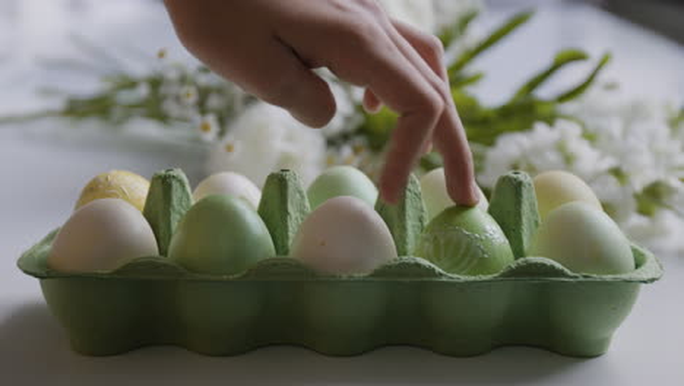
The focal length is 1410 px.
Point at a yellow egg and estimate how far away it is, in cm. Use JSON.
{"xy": [116, 189], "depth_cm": 65.9}
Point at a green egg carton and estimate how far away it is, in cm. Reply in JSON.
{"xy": [338, 304], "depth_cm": 59.1}
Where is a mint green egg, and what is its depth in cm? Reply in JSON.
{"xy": [583, 240], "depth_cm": 59.3}
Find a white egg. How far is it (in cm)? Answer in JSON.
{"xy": [101, 237], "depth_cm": 59.6}
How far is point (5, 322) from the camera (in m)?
0.643
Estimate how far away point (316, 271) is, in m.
0.585
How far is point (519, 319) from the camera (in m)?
0.603
